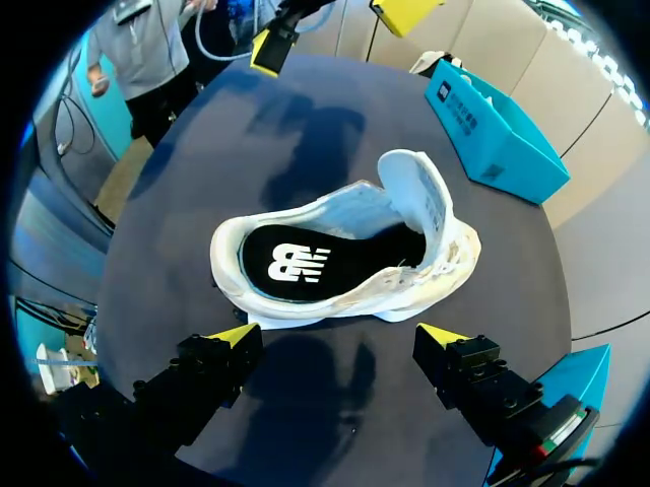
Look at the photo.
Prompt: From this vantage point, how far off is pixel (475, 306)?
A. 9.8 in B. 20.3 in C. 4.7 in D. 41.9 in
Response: A.

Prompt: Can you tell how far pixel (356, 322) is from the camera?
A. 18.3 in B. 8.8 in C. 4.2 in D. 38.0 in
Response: B.

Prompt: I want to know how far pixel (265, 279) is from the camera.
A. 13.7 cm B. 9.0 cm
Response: A.

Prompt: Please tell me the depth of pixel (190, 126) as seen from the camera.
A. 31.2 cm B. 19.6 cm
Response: A.

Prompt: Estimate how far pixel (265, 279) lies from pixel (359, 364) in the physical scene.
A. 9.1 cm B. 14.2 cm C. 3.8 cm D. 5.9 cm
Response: B.

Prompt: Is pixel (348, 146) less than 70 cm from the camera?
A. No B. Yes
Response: B.

